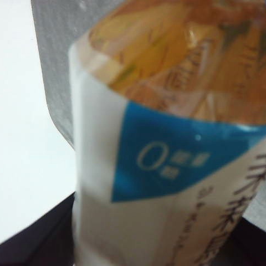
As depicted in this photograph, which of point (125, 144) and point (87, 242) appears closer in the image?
point (87, 242)

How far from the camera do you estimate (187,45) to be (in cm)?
16.9

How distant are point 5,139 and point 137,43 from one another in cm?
65.7

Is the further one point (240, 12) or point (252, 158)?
point (252, 158)

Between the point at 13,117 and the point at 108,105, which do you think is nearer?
the point at 108,105

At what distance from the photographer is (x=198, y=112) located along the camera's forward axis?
15.6 centimetres

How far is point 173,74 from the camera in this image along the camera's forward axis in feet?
0.546

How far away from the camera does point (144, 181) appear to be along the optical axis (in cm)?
6.9

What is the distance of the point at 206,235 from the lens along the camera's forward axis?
0.265ft

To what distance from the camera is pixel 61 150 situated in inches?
30.98

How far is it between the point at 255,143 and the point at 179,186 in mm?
160

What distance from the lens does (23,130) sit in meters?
0.750

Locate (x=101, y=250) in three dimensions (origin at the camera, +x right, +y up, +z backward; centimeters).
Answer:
(-0.9, -3.3, -7.1)

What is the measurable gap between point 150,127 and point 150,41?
0.230 ft

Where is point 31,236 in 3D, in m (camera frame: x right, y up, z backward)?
(-0.032, -0.033, -0.081)

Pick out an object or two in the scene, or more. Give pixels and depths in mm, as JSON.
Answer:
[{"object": "tea bottle", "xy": [181, 166], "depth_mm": 66}]

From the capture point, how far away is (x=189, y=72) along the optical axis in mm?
168
